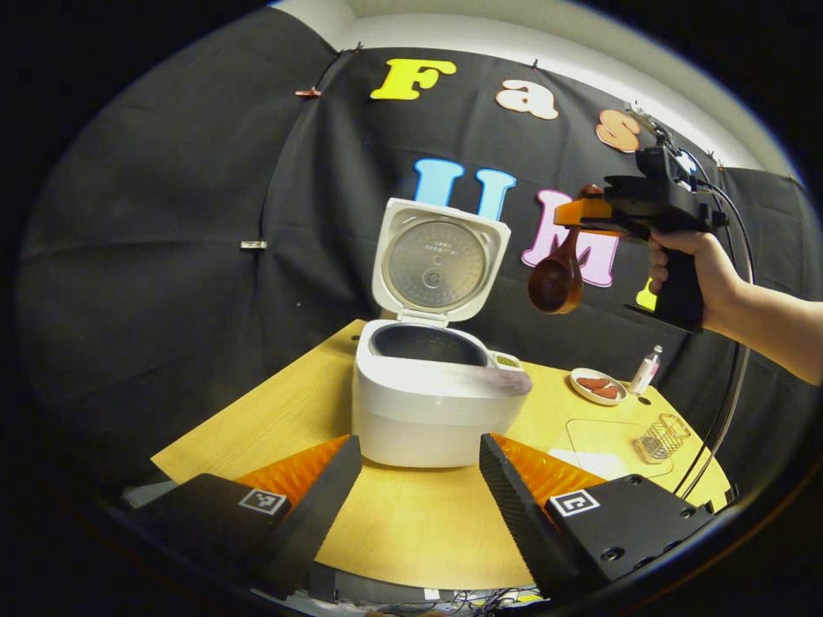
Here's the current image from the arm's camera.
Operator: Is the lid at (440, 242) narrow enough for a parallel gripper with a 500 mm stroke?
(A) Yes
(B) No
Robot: A
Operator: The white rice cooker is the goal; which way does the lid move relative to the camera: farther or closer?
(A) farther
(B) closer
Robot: B
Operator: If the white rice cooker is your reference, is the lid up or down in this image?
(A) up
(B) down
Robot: A
